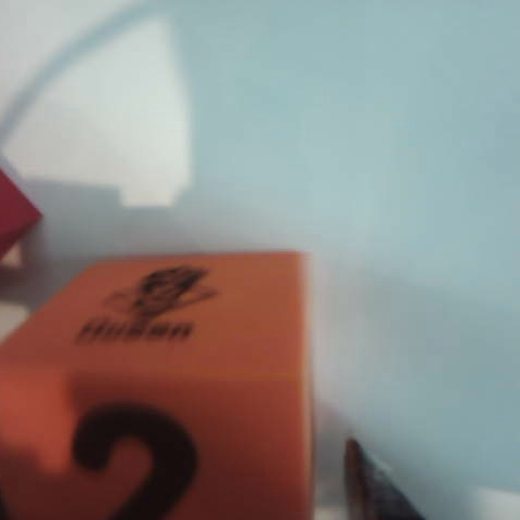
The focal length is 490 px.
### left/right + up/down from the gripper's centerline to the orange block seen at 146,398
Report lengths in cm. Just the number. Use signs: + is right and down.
[-0.4, -2.8]

